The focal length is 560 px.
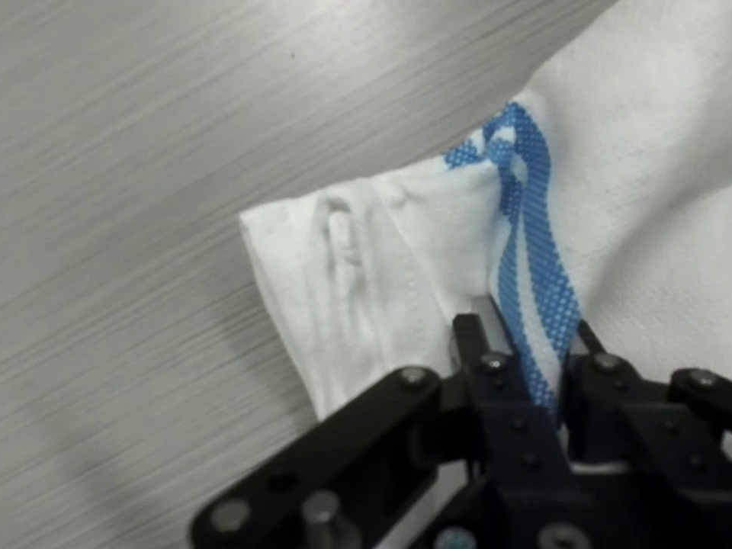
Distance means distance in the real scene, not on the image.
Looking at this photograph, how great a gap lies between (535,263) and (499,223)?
0.022 m

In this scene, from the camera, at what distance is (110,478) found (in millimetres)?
211

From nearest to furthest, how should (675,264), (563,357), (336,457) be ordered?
(336,457) < (563,357) < (675,264)

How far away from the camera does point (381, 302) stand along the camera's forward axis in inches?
6.99

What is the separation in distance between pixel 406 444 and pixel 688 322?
0.100 metres

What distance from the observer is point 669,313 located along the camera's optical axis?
0.158 metres

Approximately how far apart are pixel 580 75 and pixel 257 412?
152 mm

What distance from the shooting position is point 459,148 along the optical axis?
17.4 centimetres

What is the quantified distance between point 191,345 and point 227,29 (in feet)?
0.351

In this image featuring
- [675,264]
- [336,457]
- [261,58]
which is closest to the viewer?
[336,457]

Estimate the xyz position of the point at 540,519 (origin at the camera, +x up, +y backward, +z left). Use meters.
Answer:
(-0.033, -0.074, -0.024)

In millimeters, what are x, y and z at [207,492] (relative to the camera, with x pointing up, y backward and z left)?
(-79, -207, 57)

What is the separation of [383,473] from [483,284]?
8.4cm

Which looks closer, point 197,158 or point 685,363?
point 685,363

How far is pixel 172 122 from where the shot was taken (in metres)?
0.193

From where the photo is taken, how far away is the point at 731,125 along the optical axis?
0.490 feet

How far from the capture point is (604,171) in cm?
15.0

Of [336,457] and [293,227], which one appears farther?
[293,227]

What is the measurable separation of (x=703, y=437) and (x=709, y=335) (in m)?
0.077

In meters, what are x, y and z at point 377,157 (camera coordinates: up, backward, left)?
(0.039, -0.186, -0.004)

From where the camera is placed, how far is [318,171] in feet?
0.618

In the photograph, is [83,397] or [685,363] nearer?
[685,363]

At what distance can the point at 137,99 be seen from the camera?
19.4 cm
